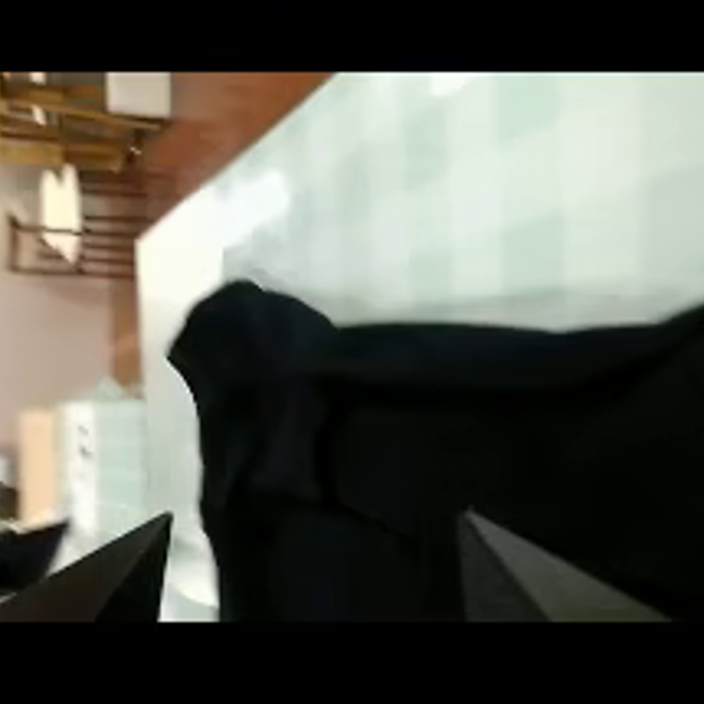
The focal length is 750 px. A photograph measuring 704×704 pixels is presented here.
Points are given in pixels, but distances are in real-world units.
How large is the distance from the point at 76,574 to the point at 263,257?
1.518 feet

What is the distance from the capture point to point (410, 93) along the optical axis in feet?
1.379

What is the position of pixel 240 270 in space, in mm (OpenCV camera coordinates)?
(-94, -69, 635)

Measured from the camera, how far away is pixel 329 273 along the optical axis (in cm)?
50.4

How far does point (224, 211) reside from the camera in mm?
666

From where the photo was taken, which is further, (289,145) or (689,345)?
(289,145)

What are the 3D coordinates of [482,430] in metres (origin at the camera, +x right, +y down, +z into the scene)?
(0.057, 0.034, 0.327)

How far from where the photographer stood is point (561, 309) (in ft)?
1.084

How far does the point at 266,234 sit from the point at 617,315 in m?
0.339

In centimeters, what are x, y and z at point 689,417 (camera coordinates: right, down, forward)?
(11.5, 2.3, 26.5)

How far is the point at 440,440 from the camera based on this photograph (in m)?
0.346

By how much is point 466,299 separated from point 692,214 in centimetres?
12.6

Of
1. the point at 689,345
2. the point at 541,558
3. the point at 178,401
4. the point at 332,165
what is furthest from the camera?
the point at 178,401

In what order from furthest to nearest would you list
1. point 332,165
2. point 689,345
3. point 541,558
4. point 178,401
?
point 178,401
point 332,165
point 689,345
point 541,558

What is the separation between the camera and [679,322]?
0.893ft

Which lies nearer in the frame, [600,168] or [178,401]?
[600,168]

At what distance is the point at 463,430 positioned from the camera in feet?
1.099

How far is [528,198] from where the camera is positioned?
34.5cm

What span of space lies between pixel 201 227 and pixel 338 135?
0.265 meters

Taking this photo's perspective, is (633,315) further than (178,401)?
No

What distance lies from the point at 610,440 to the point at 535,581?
0.476ft

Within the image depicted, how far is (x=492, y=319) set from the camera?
36.7 cm

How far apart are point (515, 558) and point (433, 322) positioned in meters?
0.238
